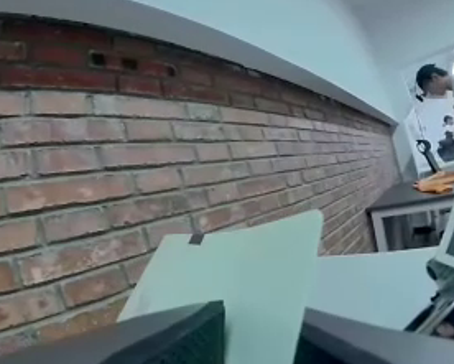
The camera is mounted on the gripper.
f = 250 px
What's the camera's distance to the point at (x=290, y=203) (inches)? About 34.4 inches.
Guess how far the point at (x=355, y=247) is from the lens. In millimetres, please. I'd estimate 1230 millimetres.
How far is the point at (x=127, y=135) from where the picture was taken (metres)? The camera is 0.520 metres from the point at (x=127, y=135).
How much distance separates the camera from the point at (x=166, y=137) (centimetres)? Looks like 58.9 centimetres.
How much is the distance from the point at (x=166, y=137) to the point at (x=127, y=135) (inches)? Best guess: 3.9 inches.
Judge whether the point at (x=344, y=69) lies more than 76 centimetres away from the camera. yep
